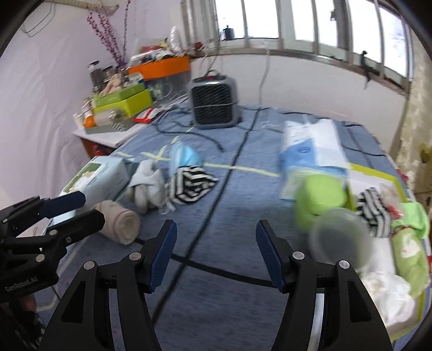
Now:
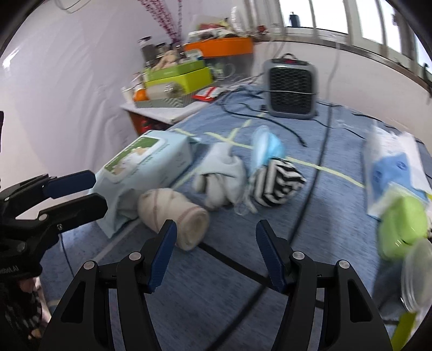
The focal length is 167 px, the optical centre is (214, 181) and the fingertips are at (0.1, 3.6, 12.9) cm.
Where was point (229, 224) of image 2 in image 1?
[156, 222]
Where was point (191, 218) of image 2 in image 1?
[123, 219]
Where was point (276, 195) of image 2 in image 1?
[188, 194]
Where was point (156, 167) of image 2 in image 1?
[100, 185]
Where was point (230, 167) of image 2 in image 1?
[149, 178]
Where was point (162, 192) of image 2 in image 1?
[104, 203]
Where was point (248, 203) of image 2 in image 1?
[168, 204]
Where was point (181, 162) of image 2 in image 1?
[120, 179]
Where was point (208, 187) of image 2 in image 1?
[135, 195]
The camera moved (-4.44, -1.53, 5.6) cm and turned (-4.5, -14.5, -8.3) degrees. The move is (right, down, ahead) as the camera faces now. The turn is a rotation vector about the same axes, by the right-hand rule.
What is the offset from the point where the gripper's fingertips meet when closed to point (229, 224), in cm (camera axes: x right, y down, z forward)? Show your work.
In image 1: (156, 222)
Lens distortion: too large to triangulate
Estimated depth ~ 16.9 cm
Right of the camera ~ 1.6 cm
Down from the camera ~ 4.5 cm
From the fingertips = (right, down, depth) - fingertips = (1.6, 4.5, 16.9) - (0.1, 3.6, 12.9) = (1.5, 0.9, 4.0) cm
Would the fingertips close on that exact spot? no
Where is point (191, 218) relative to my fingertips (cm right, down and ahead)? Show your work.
In image 1: (123, 219)
Lens distortion: too large to triangulate
Estimated depth ~ 13.8 cm
Right of the camera = (x - centre x) * depth / focal length = (191 - 214) * 13.8 / 167 = -1.9 cm
Down from the camera = (y - centre y) * depth / focal length = (218 - 181) * 13.8 / 167 = 3.1 cm
From the fingertips = (right, down, depth) - fingertips = (-1.9, 3.1, 13.8) - (0.1, 3.6, 12.9) = (-2.0, -0.5, 0.9) cm
Would the fingertips close on that exact spot? maybe
